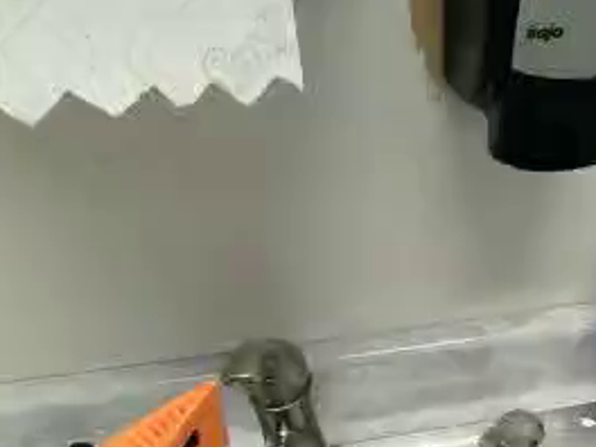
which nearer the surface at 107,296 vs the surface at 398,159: surface at 398,159
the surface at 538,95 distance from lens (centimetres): 29.0
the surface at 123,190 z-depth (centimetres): 44.1
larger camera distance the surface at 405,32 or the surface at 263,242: surface at 263,242
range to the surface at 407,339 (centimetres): 51.1
